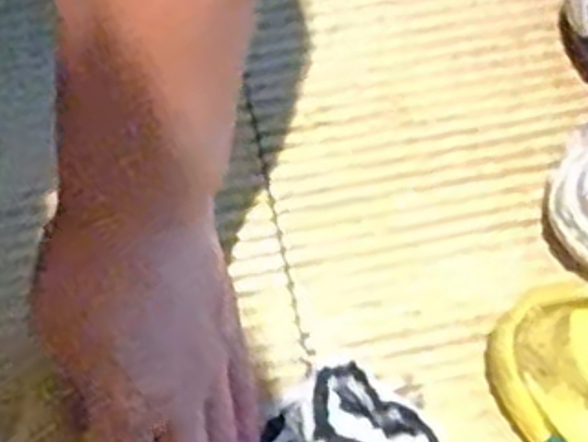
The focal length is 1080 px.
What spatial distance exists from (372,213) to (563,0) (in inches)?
6.22

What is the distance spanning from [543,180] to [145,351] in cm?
23.7

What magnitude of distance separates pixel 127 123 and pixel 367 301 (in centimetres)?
20.5

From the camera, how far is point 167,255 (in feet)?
1.234

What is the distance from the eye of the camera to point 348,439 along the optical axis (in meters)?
0.467

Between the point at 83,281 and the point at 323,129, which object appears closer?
the point at 83,281

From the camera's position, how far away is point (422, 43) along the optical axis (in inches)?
22.36

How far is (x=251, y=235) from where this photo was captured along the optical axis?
51.6 centimetres

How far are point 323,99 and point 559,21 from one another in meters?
0.134

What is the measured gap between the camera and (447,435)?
49.1 cm

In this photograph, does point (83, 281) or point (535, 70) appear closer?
point (83, 281)

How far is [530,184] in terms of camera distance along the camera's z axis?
1.765ft

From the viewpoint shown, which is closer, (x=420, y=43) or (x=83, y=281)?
(x=83, y=281)

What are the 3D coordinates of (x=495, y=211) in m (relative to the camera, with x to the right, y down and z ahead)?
(0.099, -0.005, 0.534)

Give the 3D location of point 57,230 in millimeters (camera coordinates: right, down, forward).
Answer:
(-85, 3, 386)

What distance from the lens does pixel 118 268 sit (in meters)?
0.380

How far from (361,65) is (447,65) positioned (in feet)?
0.148

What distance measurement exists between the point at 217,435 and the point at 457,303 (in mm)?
142

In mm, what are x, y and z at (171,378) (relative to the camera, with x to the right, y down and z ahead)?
(-46, 59, 404)

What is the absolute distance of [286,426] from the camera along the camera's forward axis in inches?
18.55

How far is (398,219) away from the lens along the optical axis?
53.1cm
